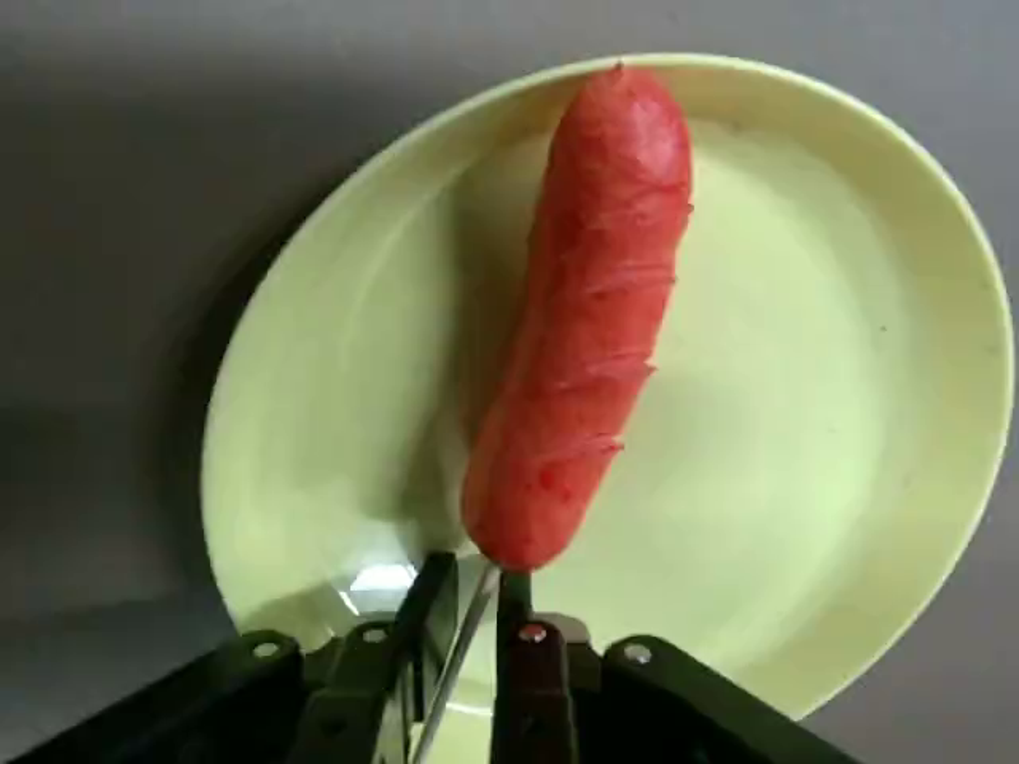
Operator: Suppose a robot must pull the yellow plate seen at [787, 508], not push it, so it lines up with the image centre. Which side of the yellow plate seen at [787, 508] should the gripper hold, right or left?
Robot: Left
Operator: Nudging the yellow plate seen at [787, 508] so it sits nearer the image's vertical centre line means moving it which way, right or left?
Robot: Left
